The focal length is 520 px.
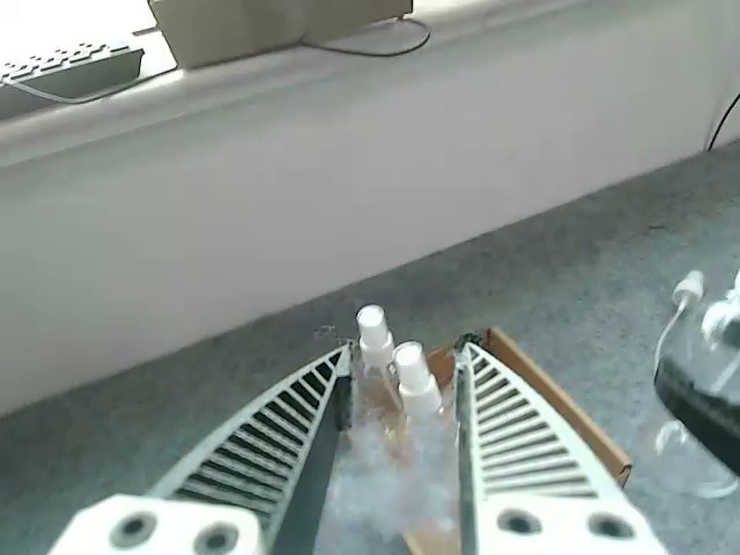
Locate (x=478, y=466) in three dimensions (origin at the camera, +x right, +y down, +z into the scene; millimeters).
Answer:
(19, 33, 90)

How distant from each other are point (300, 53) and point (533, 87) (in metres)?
0.258

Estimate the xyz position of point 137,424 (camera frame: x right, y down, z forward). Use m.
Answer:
(-0.215, 0.137, 0.485)

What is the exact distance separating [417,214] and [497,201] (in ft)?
0.330

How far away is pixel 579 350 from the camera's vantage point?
459 mm

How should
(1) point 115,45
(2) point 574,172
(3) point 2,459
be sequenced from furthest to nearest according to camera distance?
(2) point 574,172 > (3) point 2,459 > (1) point 115,45

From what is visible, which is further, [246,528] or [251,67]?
[251,67]

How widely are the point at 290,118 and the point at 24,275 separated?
26.4 cm

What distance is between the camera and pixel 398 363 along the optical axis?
302mm

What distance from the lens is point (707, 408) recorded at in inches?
6.93

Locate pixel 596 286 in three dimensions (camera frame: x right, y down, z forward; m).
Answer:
(0.223, 0.009, 0.515)

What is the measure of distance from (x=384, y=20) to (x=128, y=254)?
0.296 m

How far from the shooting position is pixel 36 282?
17.89 inches

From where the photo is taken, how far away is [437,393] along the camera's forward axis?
31.5 cm

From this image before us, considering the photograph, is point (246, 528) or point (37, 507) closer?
point (246, 528)

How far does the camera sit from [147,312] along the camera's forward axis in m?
0.512

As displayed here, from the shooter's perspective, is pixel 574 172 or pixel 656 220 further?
pixel 574 172

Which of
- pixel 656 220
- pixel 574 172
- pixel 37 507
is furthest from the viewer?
pixel 574 172

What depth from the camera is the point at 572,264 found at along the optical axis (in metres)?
0.544

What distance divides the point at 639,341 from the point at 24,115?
0.514m

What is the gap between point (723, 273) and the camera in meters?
0.497

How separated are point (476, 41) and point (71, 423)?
52.1cm

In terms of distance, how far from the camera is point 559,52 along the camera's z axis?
20.19 inches
